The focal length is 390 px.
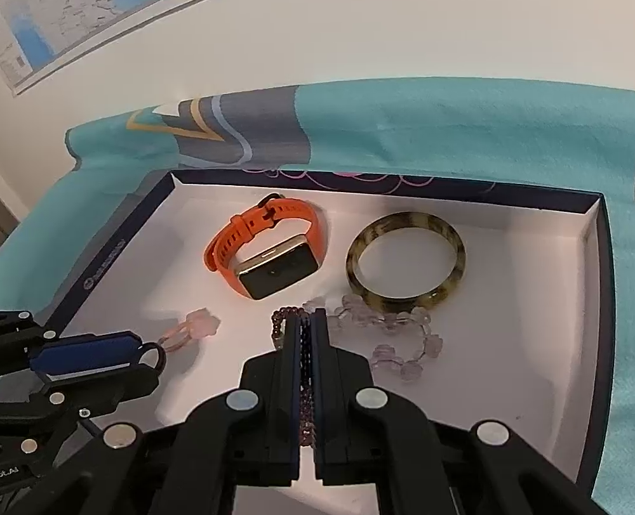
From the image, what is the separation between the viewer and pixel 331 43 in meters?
0.251

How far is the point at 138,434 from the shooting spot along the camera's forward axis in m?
0.068

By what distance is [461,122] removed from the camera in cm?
23.2

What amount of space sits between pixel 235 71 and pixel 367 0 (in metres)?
0.142

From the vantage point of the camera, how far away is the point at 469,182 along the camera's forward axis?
0.600ft

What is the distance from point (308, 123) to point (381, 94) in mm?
65

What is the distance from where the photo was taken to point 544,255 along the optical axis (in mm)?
173

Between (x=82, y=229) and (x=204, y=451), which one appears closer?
(x=204, y=451)

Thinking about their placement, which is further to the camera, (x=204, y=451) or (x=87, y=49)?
(x=87, y=49)

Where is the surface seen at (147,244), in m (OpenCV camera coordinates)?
(-0.129, -0.008, 0.274)

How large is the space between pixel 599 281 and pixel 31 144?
95.0 centimetres

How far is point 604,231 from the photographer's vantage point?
0.139 metres

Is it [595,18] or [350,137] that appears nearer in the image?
[595,18]

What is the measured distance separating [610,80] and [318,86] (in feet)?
0.699

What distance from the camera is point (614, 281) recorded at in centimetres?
12.2

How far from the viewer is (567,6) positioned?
0.512 feet

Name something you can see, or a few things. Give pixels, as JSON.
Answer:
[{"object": "purple beaded bracelet", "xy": [282, 321]}]

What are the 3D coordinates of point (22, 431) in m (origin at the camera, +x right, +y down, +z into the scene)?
(-0.114, 0.072, 0.109)
